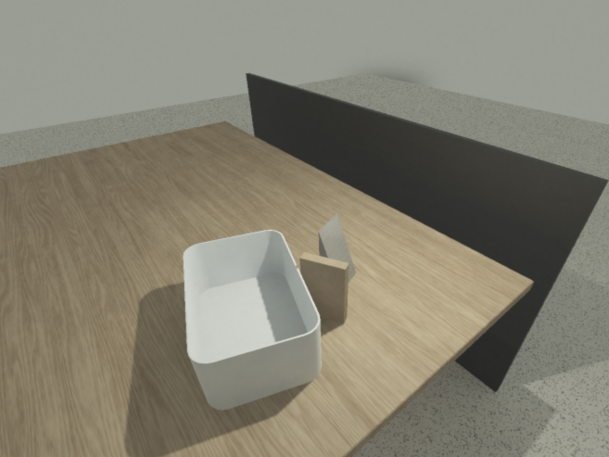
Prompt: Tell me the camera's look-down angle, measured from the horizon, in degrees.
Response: 33

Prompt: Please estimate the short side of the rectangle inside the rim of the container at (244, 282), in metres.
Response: 0.20

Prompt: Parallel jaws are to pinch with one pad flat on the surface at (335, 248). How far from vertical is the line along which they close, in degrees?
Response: 70

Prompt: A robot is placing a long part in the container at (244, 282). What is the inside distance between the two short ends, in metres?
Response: 0.30

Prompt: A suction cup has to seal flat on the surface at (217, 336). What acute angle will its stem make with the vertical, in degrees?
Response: 0

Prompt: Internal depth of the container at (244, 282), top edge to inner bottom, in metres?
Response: 0.12

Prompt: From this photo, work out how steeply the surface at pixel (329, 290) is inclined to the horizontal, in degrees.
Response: 90

